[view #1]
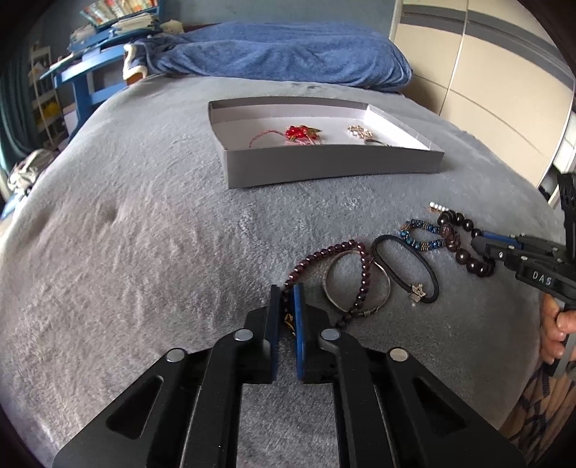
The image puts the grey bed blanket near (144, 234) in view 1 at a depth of 137 millimetres.
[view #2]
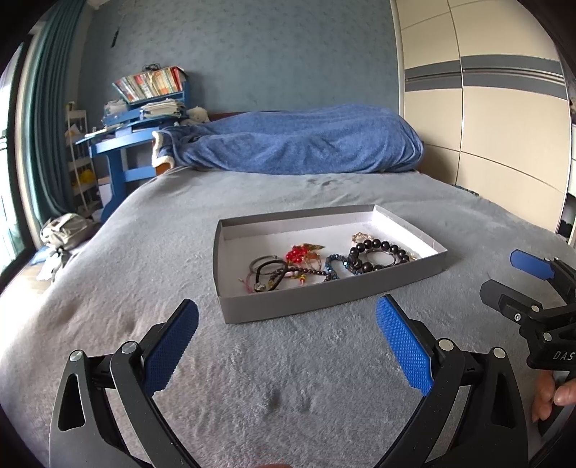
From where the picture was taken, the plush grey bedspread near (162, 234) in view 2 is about 369 millimetres away.
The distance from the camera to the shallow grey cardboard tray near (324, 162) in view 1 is 184 millimetres.
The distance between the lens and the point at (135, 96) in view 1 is 402 millimetres.
